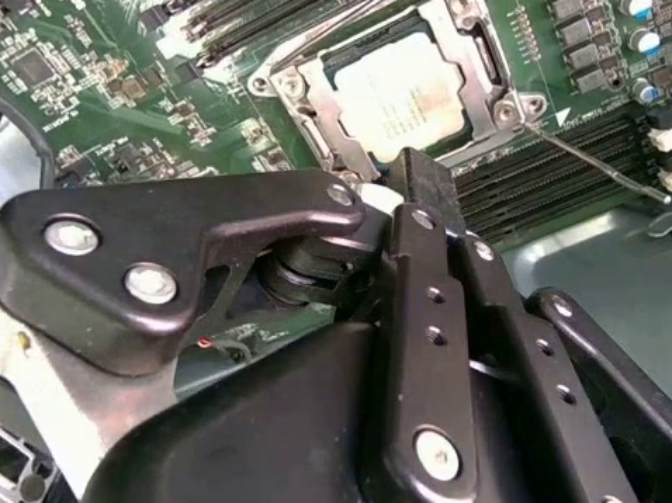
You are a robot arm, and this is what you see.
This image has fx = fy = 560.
Q1. depth from camera for point (429, 291)
Use m.
A1. 0.093m

Q2. Distance, the socket located at (491, 62) to the cpu located at (398, 97)? Use m.
A2. 0.037m

Q3. From the camera, how far is the cpu located at (398, 97)? Use m.
A3. 0.208m

Q4. Camera distance of point (602, 354)? Use m.
A4. 0.104m

Q5. Need depth of the socket located at (491, 62) from the camera. Use m.
A5. 0.203m

Q6. Is it point (591, 235) or point (224, 226) that's farther from the camera?
A6. point (591, 235)

Q7. Of point (519, 188) and point (2, 416), which sits deeper in the scene?
A7. point (519, 188)

Q8. Is point (653, 395) nearer than 0.062m to the camera or not? Write 1 for yes and 0 for no.
A8. 0

